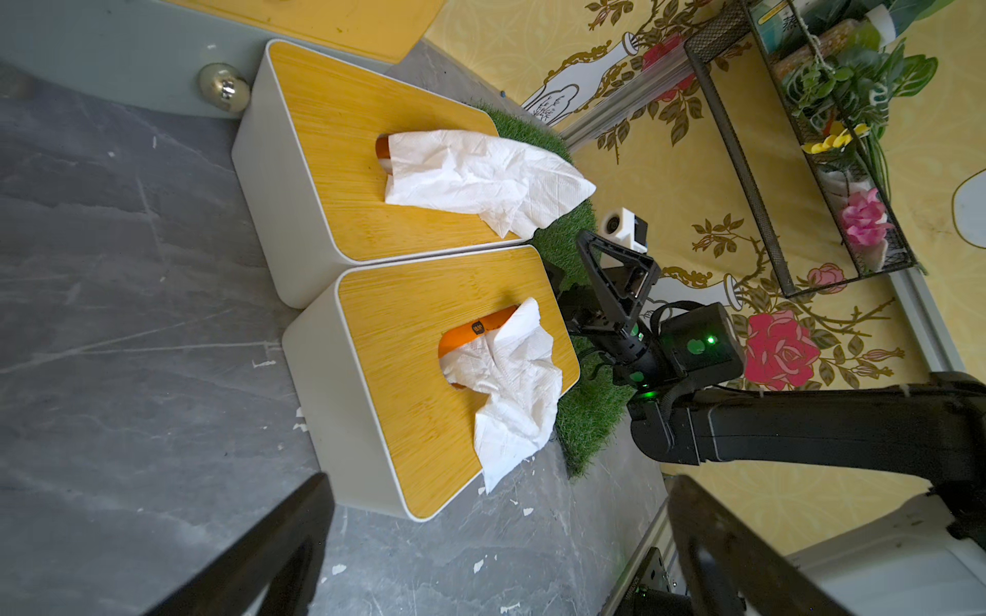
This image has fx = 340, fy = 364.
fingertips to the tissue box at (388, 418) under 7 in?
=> yes
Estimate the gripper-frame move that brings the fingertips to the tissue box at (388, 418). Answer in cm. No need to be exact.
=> It's 5 cm left, 4 cm down and 7 cm forward in the gripper's frame.
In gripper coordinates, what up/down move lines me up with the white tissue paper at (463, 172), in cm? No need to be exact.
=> Go 6 cm up.
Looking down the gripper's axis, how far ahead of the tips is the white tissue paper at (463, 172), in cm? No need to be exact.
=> 17 cm or so.
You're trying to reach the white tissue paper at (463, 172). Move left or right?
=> Easy: left.
